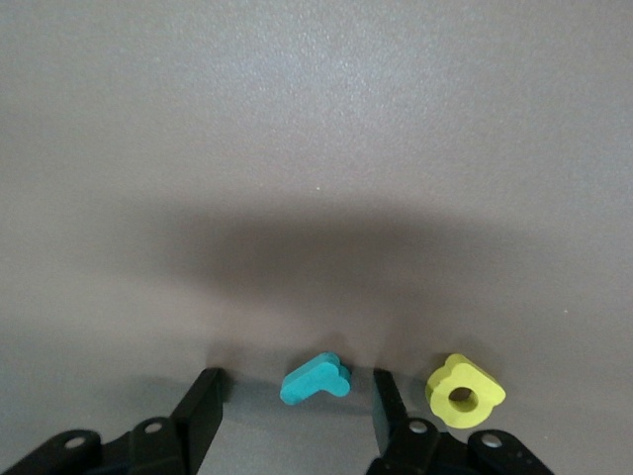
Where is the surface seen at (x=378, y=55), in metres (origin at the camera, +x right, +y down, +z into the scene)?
(0.019, -0.060, 0.123)

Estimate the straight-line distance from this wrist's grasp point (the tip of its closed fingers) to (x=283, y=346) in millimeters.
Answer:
28

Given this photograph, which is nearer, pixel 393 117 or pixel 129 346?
pixel 393 117

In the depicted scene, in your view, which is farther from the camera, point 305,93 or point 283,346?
point 283,346

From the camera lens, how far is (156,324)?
146mm

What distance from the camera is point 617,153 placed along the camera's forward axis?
0.422 feet

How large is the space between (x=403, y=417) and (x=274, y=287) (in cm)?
6.1

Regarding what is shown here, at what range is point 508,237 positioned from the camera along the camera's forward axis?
0.445 feet

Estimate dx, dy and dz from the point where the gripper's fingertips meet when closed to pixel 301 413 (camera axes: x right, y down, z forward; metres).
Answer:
(0.003, 0.007, -0.011)

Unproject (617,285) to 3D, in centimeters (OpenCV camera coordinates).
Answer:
(10.9, 1.6, 13.9)

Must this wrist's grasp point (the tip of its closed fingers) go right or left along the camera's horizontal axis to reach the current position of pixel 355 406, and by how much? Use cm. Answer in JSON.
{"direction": "right", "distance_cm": 2.5}

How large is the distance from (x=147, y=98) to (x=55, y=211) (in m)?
0.053

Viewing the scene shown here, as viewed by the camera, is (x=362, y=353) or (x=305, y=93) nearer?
(x=305, y=93)

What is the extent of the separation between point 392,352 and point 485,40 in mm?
113

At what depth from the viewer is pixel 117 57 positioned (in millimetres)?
125

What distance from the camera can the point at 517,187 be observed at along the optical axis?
132mm

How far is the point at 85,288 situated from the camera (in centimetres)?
14.3

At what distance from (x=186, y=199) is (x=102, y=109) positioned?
40 millimetres

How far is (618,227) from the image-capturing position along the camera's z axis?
5.28 inches

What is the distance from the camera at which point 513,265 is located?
13.8 cm

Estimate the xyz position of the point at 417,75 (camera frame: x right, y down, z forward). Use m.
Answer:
(0.032, -0.054, 0.124)

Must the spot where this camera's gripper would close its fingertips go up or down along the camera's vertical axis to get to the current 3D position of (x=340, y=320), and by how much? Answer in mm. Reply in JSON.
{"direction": "up", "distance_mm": 33}

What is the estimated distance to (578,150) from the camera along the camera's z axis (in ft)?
0.422

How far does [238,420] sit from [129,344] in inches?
2.08

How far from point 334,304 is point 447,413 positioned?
0.196ft
